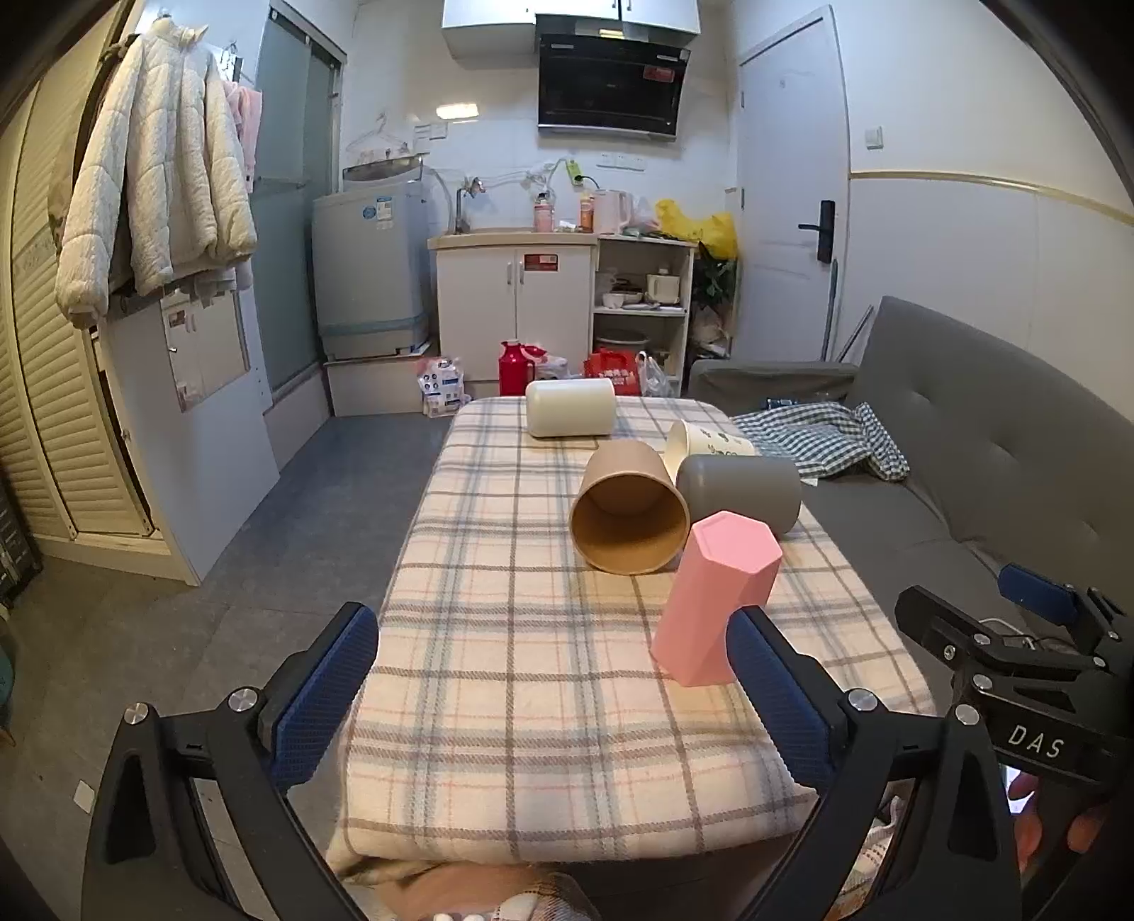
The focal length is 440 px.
Question: Without touching the camera, which way should the grey cup located at (740, 489) be moved sideways so that it's centred horizontally in the frame?
Answer: Left.

Question: To reach the grey cup located at (740, 489), which is stationary, would the pink hexagonal cup located at (712, 599) move closer to the camera or farther from the camera?
Answer: Farther.

Question: From what you can see, is the cream cup located at (570, 408) too wide to fit between fingers opened to 7 inches? Yes or no?
Answer: No.

